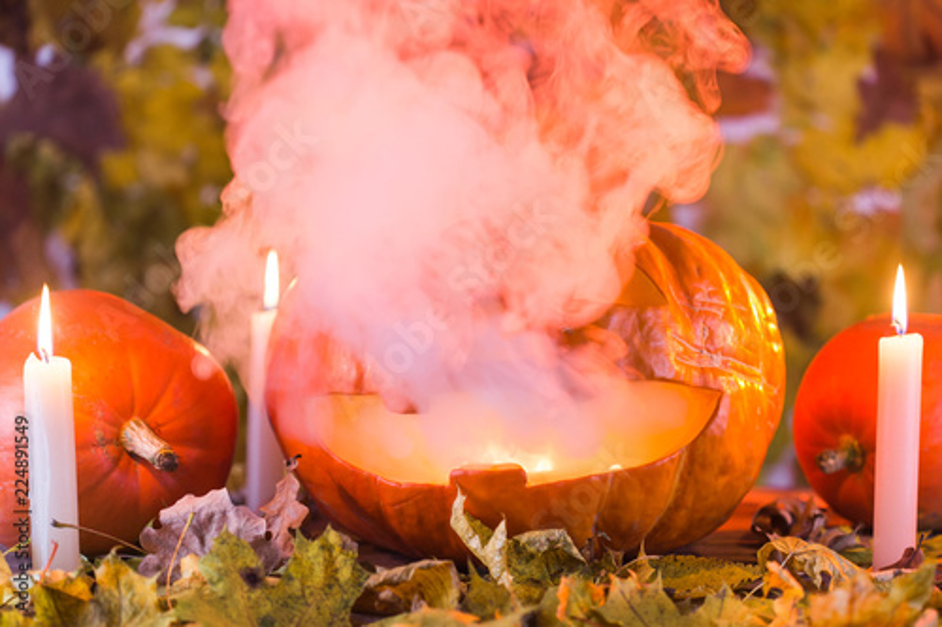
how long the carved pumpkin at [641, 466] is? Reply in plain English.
Roughly 24.8 cm at its longest.
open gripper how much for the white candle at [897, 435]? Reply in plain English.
About 1.9 cm across.
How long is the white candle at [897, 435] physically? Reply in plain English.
It measures roughly 14.6 cm.
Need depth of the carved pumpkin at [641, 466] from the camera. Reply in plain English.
The depth is 74.9 cm.
